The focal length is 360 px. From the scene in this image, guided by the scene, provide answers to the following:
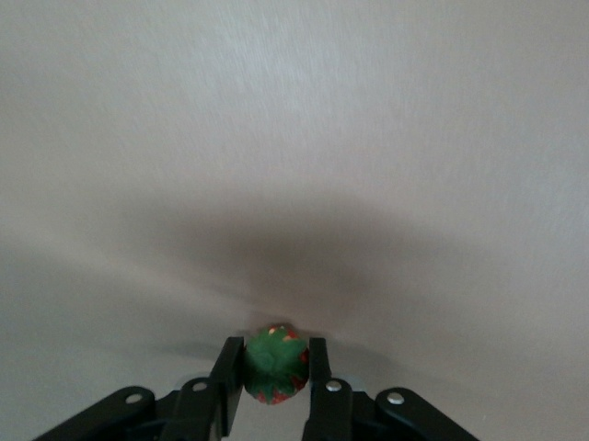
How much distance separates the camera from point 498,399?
0.574ft

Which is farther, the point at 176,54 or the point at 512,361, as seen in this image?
the point at 512,361

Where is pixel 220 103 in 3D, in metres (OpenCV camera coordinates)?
(-0.032, -0.050, 0.146)

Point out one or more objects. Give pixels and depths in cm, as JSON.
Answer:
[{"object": "strawberry", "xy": [274, 365], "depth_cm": 13.7}]

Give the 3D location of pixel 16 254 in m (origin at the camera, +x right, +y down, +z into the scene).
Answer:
(-0.125, 0.014, 0.157)

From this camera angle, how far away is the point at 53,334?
0.165 metres

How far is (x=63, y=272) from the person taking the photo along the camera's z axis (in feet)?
0.522

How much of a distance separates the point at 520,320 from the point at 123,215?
0.617ft

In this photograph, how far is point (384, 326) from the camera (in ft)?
0.546

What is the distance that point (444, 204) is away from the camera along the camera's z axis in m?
0.156

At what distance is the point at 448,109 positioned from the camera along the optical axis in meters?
0.148

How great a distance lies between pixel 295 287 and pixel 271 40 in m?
0.104

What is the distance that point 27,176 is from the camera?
15.1 centimetres

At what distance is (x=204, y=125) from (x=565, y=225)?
0.164 m

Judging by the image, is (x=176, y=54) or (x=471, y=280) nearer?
(x=176, y=54)

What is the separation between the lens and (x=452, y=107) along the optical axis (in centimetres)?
14.8

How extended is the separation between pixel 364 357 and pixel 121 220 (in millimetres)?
128
